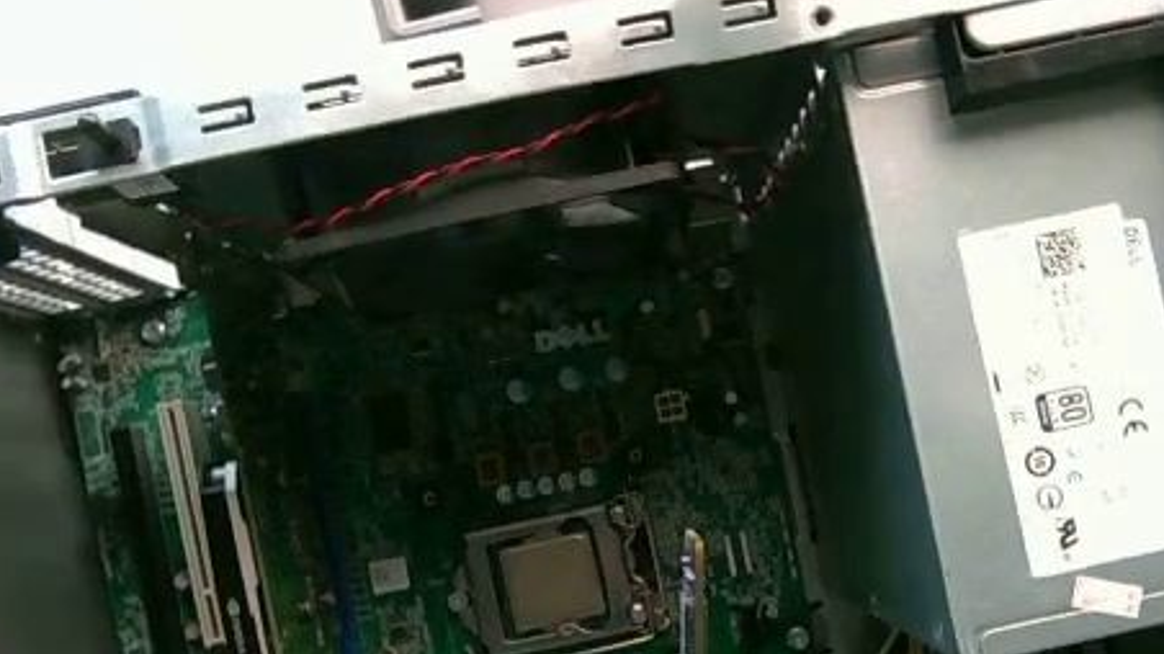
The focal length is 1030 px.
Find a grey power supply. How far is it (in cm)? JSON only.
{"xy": [1072, 374], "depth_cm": 22.6}
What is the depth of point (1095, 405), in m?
0.226
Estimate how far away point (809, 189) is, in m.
0.272
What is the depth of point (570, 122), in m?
0.221
